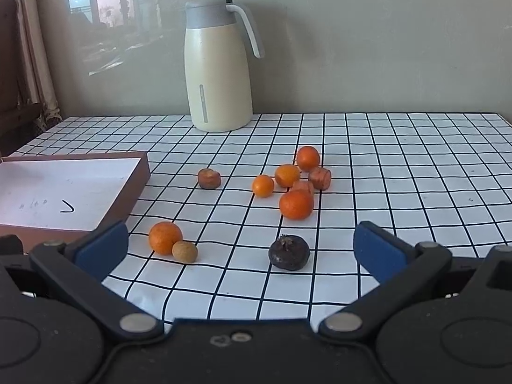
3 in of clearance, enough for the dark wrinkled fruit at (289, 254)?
yes
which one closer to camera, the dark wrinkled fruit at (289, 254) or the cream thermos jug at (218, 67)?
the dark wrinkled fruit
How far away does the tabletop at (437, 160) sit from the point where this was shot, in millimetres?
518 mm
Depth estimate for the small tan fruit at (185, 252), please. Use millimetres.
368 mm
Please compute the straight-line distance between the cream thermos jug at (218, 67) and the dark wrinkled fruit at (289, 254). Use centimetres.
42.8 cm
